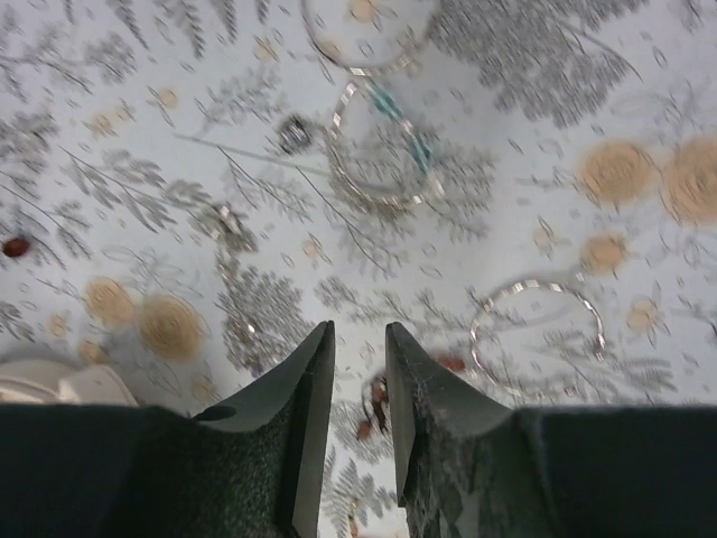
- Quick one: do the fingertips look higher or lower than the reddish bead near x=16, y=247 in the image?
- lower
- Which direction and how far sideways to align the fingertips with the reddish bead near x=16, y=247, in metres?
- left: 0.200 metres
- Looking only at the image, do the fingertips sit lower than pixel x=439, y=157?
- yes
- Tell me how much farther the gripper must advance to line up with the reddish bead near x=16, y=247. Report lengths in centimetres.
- ~9.1 centimetres
